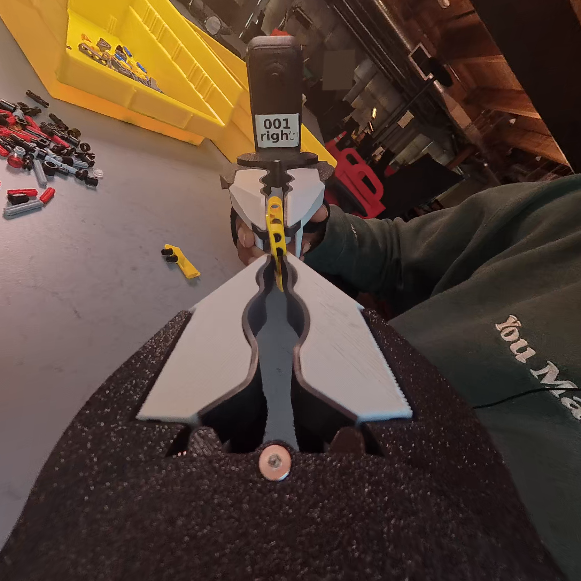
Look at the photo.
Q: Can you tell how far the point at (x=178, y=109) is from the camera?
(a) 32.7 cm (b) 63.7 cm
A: (a)
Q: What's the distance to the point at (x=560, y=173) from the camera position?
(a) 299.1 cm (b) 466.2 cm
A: (b)
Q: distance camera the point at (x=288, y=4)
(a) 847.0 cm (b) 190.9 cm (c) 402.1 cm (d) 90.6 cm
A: (c)
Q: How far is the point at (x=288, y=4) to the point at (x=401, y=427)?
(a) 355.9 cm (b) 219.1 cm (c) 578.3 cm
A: (c)
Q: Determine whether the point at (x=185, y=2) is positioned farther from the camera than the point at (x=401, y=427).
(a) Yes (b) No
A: (a)
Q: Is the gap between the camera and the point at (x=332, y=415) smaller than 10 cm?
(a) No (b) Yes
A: (b)
